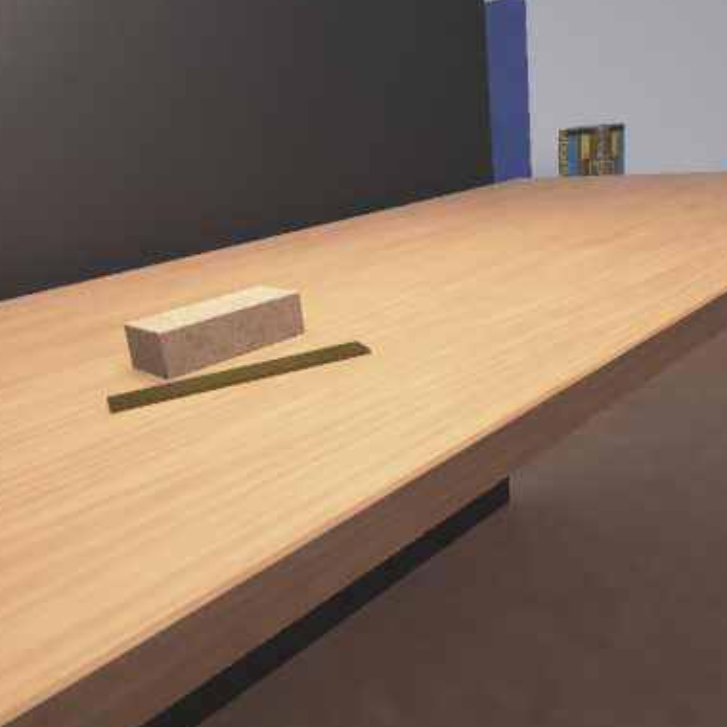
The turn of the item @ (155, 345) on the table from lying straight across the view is 44°.
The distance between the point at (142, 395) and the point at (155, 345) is 1.6 inches.
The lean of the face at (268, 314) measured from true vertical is 0°.
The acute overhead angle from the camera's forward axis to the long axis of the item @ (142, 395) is 69°.
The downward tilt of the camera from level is 18°.
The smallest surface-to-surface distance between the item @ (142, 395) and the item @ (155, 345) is 0.6 inches.
